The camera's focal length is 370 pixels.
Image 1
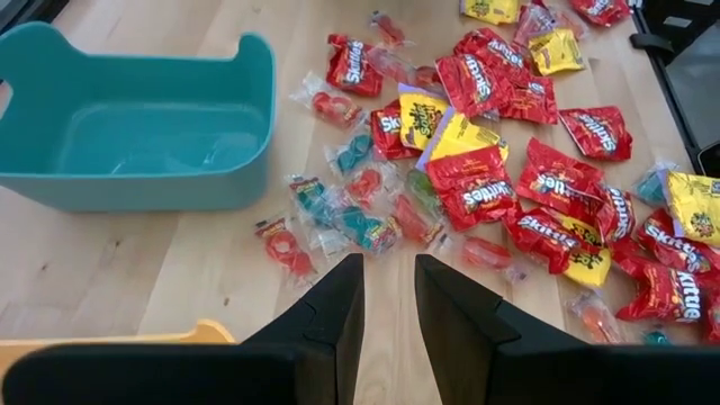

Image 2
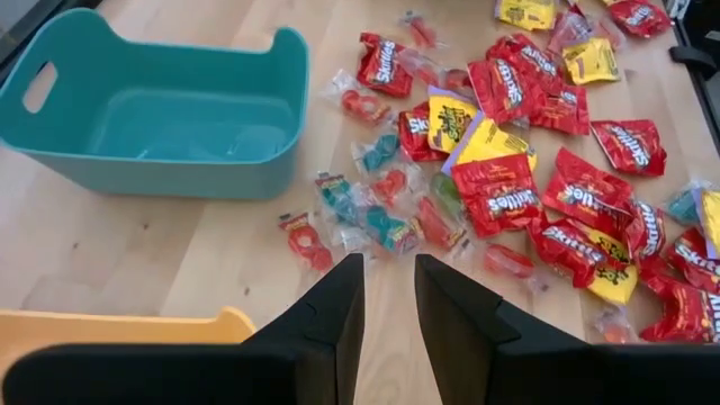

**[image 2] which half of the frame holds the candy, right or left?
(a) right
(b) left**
(a) right

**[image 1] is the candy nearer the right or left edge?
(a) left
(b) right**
(b) right

